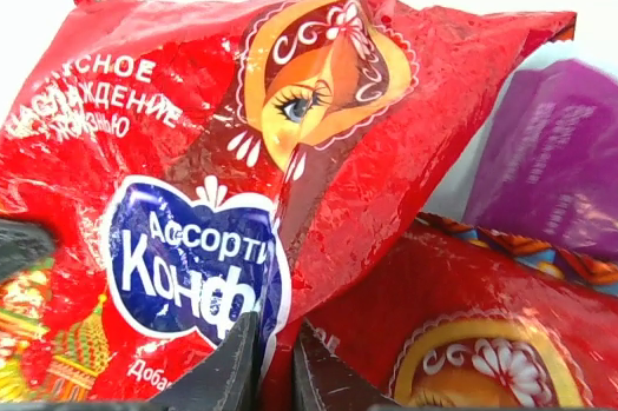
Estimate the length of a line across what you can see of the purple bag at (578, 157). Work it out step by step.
Actual size ≈ 6.7 cm
Opposite edges: (555, 244), (602, 74)
Size in pixels = sqrt((602 - 555)^2 + (244 - 74)^2) = 176 px
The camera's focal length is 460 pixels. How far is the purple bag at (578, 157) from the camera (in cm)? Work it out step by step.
Distance = focal length * actual size / size in pixels = 460 * 6.7 / 176 = 17.5 cm
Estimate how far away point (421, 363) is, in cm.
17.4
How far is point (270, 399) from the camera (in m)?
0.113
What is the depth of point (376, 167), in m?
0.125
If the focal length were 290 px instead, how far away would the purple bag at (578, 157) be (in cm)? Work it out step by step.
Distance = focal length * actual size / size in pixels = 290 * 6.7 / 176 = 11.0 cm
